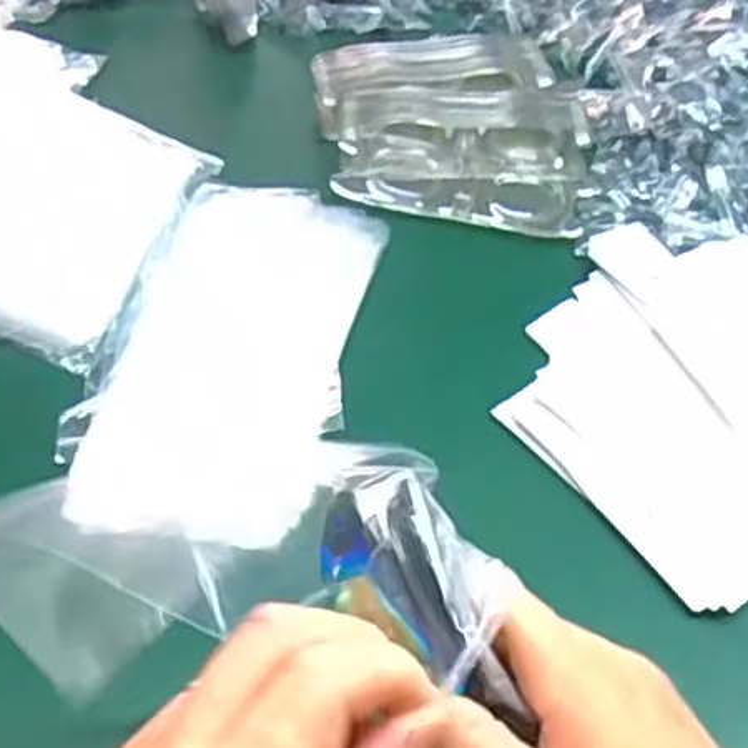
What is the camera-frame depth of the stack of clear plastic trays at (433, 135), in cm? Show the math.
Edge pixels: (321, 132), (588, 132)
Actual size across the line of sight ≈ 17.0 cm
Apparent size = 588 - 321 = 267 px
Focal length ≈ 1000 px
Distance from the camera = focal length · actual size / apparent size = 1000 · 17.0 / 267 = 63.7 cm
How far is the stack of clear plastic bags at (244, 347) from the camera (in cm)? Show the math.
Edge pixels: (283, 189), (185, 537)
Actual size across the line of sight ≈ 18.9 cm
Apparent size = √((283 - 185)² + (537 - 189)²) = 362 px
Distance from the camera = focal length · actual size / apparent size = 1000 · 18.9 / 362 = 52.2 cm
